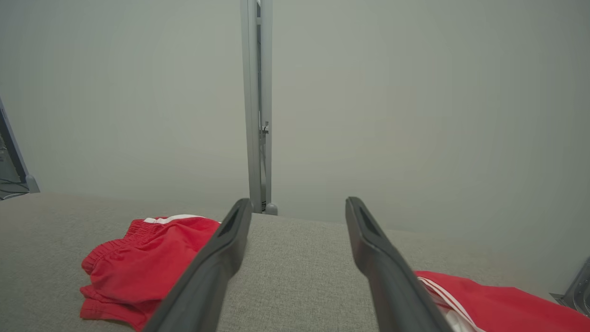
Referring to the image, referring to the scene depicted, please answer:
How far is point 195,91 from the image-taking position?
0.685m

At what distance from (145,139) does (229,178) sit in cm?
30.3

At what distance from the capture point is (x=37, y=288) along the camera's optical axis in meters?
0.243

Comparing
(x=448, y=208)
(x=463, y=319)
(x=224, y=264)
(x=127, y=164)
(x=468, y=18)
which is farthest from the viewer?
(x=127, y=164)

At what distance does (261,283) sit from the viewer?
0.271 m

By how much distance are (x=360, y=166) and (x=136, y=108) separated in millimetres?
706

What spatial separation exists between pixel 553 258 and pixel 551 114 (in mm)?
420

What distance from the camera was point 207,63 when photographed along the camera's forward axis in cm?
65.9

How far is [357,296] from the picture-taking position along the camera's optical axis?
26.2 cm

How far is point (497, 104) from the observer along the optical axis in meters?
0.550

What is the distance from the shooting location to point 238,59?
64.3 centimetres

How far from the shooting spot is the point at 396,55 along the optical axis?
1.877ft

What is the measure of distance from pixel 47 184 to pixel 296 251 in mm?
1162

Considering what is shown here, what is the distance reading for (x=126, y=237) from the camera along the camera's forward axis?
276 millimetres

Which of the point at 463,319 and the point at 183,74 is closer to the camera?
the point at 463,319

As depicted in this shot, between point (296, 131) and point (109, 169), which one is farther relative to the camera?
point (109, 169)

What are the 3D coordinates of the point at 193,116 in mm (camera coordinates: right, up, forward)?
(-303, 147, 707)

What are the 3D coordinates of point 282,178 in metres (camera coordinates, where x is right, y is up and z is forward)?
(-0.038, -0.037, 0.717)

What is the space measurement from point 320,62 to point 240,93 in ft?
0.756

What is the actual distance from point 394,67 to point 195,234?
0.570m

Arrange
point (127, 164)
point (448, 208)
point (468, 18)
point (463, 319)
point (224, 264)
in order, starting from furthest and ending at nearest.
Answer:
point (127, 164)
point (448, 208)
point (468, 18)
point (463, 319)
point (224, 264)

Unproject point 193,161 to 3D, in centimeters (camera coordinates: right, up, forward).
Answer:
(-32.4, 1.3, 74.7)

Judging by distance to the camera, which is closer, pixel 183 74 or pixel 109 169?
pixel 183 74
